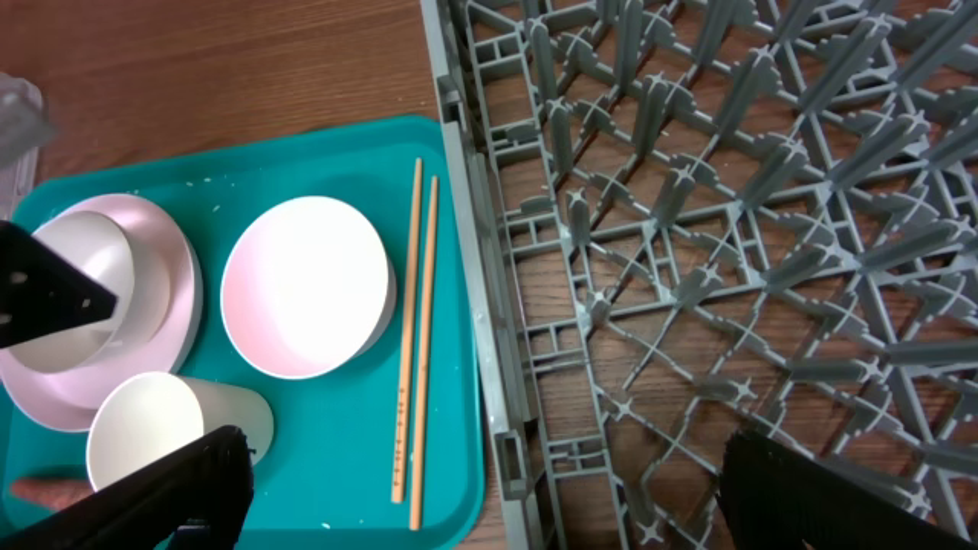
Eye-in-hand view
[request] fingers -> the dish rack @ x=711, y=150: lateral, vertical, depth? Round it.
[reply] right 15 cm, up 1 cm and forward 26 cm
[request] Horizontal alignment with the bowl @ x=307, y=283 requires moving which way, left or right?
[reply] left
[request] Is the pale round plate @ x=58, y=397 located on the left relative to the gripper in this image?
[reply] yep
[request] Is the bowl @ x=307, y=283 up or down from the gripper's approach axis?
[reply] down
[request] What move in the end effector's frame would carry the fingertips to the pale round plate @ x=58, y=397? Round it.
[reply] left 34 cm, down 18 cm and forward 24 cm
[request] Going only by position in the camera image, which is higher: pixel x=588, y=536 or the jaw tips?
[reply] the jaw tips
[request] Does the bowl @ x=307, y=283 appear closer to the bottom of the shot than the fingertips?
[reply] nope
